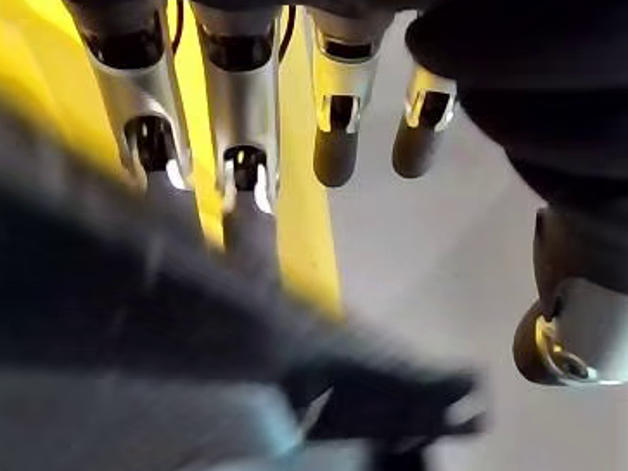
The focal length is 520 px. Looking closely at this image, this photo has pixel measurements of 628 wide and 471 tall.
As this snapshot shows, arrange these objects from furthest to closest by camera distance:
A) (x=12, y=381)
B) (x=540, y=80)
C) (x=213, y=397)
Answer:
(x=213, y=397)
(x=12, y=381)
(x=540, y=80)

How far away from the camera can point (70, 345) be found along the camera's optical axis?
0.08 meters

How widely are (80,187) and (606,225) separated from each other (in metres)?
0.10

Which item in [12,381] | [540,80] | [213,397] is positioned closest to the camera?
[540,80]

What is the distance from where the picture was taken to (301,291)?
18.3cm

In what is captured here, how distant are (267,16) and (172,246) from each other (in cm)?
4.3

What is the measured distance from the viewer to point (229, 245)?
4.37 inches

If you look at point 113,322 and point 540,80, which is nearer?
point 540,80

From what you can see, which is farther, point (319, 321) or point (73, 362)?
point (319, 321)

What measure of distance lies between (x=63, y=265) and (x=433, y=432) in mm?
105

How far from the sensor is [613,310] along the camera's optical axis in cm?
13.1

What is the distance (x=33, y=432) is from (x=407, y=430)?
3.40 inches

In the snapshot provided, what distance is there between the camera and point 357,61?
15.1 cm

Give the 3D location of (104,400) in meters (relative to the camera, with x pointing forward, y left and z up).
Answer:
(0.085, 0.033, -0.026)

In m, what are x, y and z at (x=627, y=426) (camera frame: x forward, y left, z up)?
(0.561, -0.357, -0.218)

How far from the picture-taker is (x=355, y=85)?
0.17 m

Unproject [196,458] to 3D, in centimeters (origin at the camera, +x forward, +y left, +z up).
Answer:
(9.9, 2.2, -4.2)

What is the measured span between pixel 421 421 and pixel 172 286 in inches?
3.15

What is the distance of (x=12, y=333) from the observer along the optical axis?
0.244ft

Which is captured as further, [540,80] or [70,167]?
[70,167]

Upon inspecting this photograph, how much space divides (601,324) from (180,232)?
114 millimetres

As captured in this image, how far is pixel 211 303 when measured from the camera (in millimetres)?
101

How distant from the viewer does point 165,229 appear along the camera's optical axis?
0.10 metres
